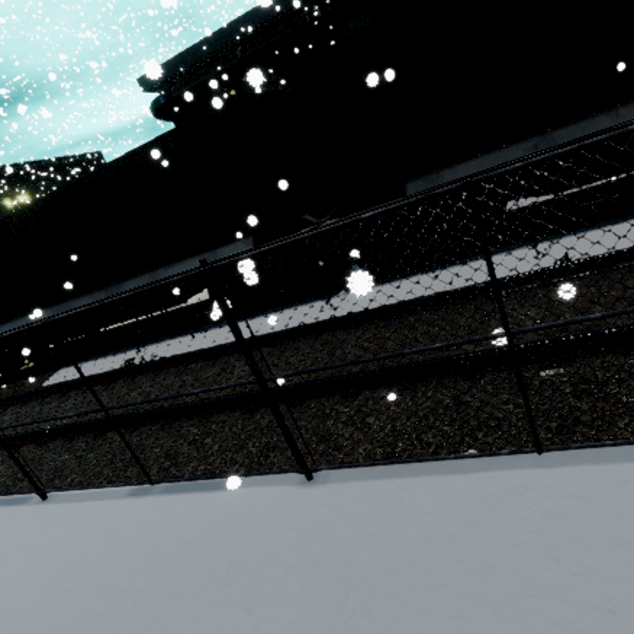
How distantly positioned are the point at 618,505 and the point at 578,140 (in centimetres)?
578

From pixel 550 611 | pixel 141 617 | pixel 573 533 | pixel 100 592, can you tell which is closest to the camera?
pixel 550 611

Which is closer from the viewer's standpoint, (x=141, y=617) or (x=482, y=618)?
(x=482, y=618)

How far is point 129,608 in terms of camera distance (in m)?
3.86

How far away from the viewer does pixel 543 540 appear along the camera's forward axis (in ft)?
9.54

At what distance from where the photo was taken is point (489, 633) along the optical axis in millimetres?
2670

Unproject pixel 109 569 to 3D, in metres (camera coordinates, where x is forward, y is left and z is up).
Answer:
(4.34, 1.87, -2.32)

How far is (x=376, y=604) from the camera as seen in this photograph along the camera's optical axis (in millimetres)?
3181

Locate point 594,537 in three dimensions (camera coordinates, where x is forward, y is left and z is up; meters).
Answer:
(2.77, -1.79, -1.43)

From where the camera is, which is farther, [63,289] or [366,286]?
[63,289]

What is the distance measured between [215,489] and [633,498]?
3.78 meters

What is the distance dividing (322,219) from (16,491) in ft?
22.9

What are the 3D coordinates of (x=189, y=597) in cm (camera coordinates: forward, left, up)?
(364, 98, -220)

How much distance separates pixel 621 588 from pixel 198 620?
9.56ft

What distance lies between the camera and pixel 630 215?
6987 millimetres

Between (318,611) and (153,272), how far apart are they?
370 inches

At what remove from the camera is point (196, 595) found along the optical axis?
11.9 feet

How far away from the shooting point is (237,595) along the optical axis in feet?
11.3

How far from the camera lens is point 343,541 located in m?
3.67

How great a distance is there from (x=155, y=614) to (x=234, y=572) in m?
0.70

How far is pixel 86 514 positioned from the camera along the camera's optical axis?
551cm

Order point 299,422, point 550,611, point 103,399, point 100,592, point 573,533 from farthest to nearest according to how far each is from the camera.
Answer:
1. point 103,399
2. point 299,422
3. point 100,592
4. point 573,533
5. point 550,611
